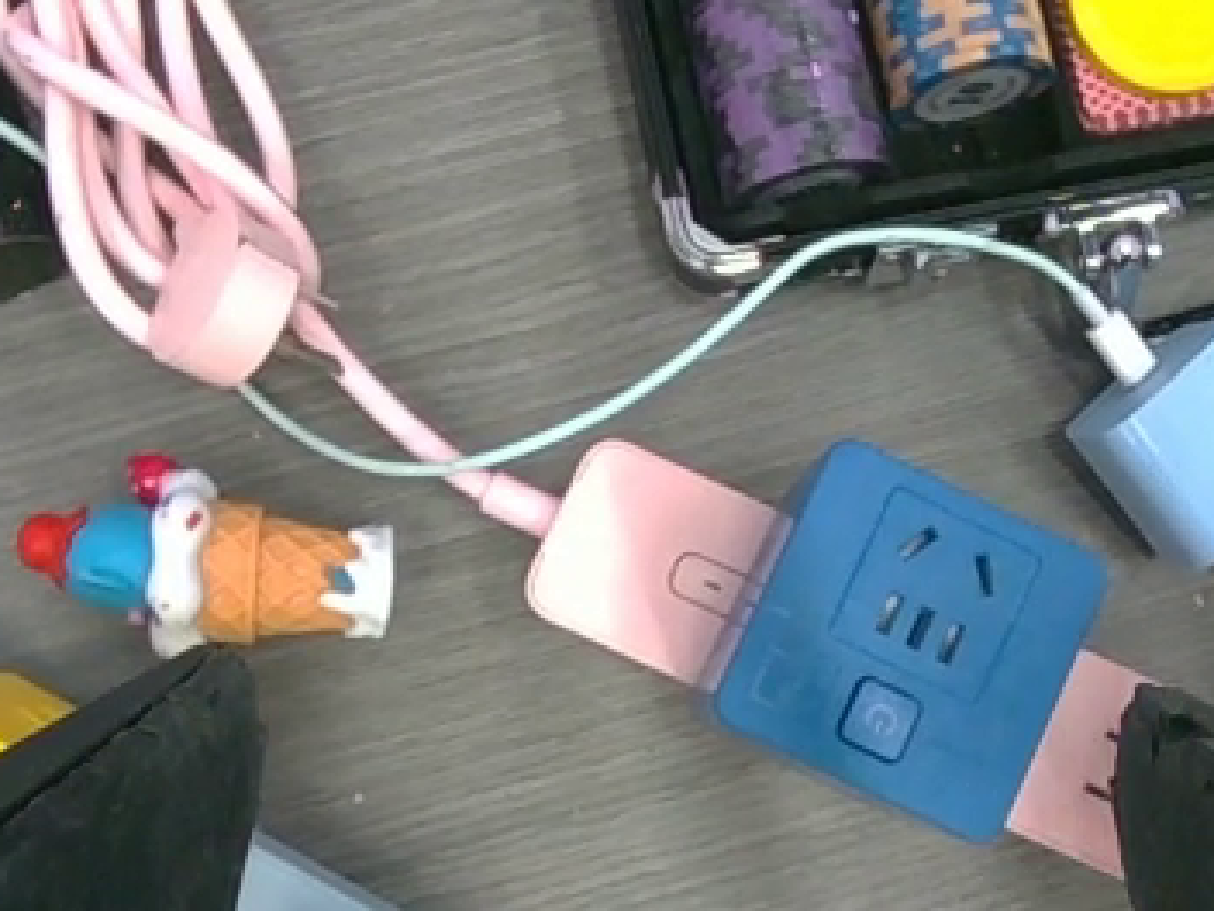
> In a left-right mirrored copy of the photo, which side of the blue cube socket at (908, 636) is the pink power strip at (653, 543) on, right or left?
right
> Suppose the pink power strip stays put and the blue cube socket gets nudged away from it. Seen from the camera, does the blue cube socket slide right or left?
right
